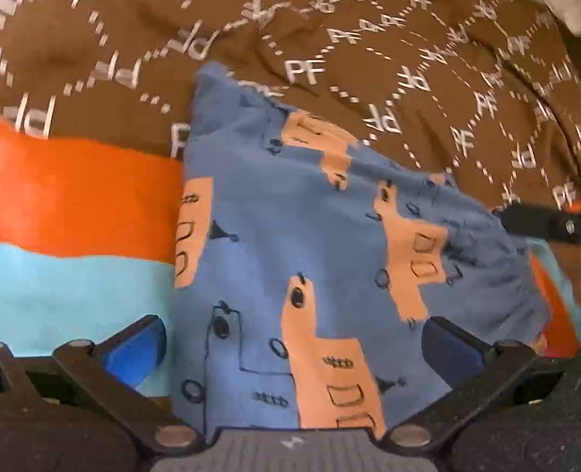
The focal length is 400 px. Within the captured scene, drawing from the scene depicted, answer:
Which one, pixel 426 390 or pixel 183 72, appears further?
pixel 183 72

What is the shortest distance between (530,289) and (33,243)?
10.53 inches

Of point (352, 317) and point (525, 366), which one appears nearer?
point (525, 366)

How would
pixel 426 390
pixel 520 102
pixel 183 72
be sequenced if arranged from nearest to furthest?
pixel 426 390, pixel 183 72, pixel 520 102

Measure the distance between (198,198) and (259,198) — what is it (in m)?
0.029

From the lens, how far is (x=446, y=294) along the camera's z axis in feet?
0.665

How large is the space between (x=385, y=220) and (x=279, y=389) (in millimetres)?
109

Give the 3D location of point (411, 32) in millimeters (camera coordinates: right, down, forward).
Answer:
(150, -251, 434)

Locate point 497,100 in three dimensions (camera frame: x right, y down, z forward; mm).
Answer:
(224, -146, 376)

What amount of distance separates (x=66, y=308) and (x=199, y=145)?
10.0 centimetres

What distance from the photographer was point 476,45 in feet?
1.444

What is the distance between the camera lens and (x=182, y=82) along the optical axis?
0.810ft

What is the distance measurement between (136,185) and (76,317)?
80 millimetres

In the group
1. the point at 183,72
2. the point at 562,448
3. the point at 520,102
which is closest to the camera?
the point at 562,448

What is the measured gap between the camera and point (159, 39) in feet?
0.815

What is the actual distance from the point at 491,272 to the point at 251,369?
15.4cm

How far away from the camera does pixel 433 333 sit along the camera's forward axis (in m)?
0.126

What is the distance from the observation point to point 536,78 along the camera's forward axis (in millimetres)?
411

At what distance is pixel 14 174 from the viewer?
154mm

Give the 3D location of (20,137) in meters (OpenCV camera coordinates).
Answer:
(-0.138, -0.049, 0.167)

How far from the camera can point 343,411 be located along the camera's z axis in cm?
15.1

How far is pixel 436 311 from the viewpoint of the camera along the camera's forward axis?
196 mm

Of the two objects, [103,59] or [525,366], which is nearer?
[525,366]
